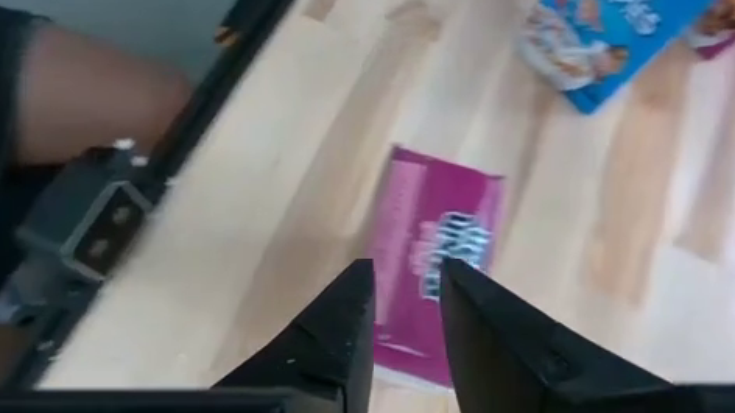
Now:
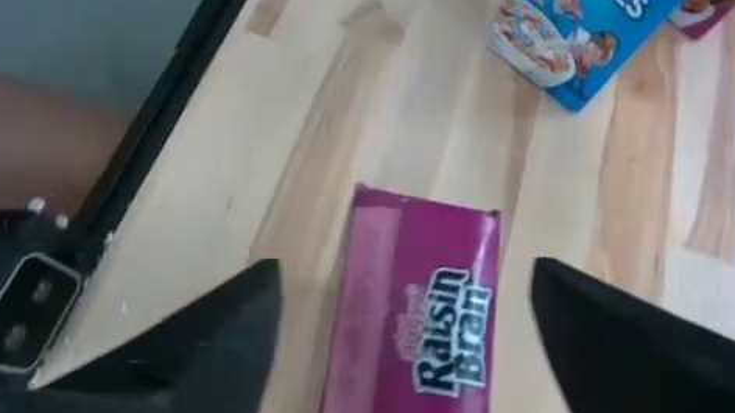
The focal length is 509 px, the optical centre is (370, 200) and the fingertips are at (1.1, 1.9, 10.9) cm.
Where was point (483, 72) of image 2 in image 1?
[508, 72]
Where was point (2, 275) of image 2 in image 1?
[97, 195]
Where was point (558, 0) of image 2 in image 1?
[580, 14]
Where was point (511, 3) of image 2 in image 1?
[539, 13]
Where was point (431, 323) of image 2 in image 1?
[438, 250]
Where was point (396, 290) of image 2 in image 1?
[415, 224]
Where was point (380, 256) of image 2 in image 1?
[407, 197]
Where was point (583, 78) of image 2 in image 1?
[597, 84]
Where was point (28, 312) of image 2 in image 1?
[109, 231]
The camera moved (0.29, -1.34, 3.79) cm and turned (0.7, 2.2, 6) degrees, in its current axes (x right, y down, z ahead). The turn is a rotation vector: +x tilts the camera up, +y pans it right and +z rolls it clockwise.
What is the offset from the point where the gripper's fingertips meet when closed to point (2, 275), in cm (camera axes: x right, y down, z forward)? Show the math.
Match in image 1: (97, 195)
Lens distortion: small
Without the rotation = (97, 195) rotated by (-0.7, -2.2, -6) degrees = (73, 231)
Disparity in x = 73 - 2 = 71 px
Pixels from centre = 73 - 370 = -297 px
Depth = (focal length * move right - pixels from centre * move ahead) / disparity = (509 * 0.29 - (-297) * 3.79) / 71 = (147.61 - (-1125.63)) / 71 = 1273.24 / 71 = 17.9 cm
Right of the camera: about -13.1 cm
Down from the camera: about 2.7 cm
Offset = (right, down, depth) - fingertips = (-13.1, 2.7, 17.9) - (1.1, 1.9, 10.9) = (-14.2, 0.8, 7.0) cm
Is that point where the fingertips would close? no
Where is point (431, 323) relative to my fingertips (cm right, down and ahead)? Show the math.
Match in image 1: (438, 250)
Lens distortion: small
Without the rotation = (438, 250) rotated by (-0.7, -2.2, -6) degrees = (423, 250)
Disparity in y = 250 - 323 = -73 px
Pixels from centre = 250 - 200 = 50 px
Depth = (focal length * move down - pixels from centre * move ahead) / disparity = (509 * (-1.34) - 50 * 3.79) / (-73) = (-682.06 - 189.5) / (-73) = -871.56 / (-73) = 11.9 cm
Right of the camera = (x - centre x) * depth / focal length = (431 - 370) * 11.9 / 509 = 1.4 cm
Down from the camera = (y - centre y) * depth / focal length = (323 - 200) * 11.9 / 509 = 2.9 cm
Offset = (right, down, depth) - fingertips = (1.4, 2.9, 11.9) - (1.1, 1.9, 10.9) = (0.3, 1.0, 1.0) cm
Is that point where the fingertips would close? maybe
